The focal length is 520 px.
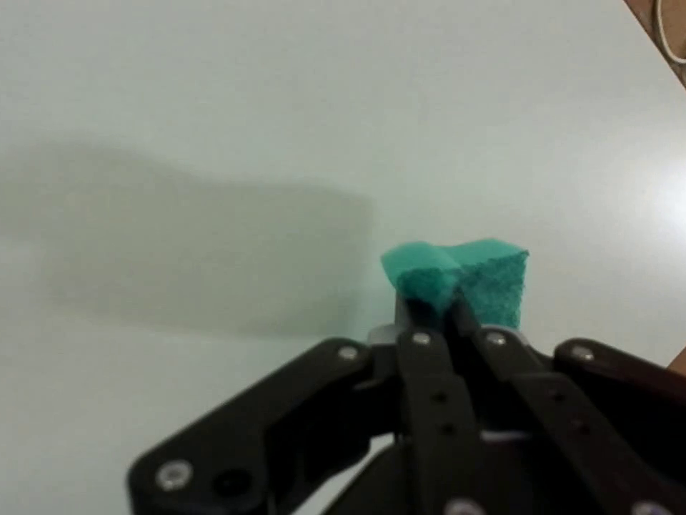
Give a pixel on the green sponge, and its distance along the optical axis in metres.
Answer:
(491, 286), 0.165 metres

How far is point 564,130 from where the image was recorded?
0.219m

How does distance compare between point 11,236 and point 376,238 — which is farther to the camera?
point 376,238

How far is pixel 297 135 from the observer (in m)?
0.186

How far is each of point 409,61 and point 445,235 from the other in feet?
0.233

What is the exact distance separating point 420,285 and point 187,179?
87 mm

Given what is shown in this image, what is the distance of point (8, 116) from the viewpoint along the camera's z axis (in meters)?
0.156

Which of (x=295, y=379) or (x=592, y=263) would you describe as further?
(x=592, y=263)

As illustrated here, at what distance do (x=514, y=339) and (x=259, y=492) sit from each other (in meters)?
0.074

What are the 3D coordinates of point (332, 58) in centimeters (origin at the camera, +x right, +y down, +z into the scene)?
(-0.4, -6.8, 18.0)

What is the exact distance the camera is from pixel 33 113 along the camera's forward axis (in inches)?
6.22

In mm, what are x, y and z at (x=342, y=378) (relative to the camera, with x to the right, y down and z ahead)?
(0, 26, 111)

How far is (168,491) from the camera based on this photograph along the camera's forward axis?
0.080 meters

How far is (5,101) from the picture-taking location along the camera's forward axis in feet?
0.508

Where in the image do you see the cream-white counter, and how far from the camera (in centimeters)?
[155,71], 16.4 centimeters

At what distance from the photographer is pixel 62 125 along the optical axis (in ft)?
0.531

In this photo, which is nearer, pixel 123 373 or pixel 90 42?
pixel 90 42

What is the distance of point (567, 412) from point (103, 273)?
154 millimetres

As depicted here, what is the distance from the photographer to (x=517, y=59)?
201mm
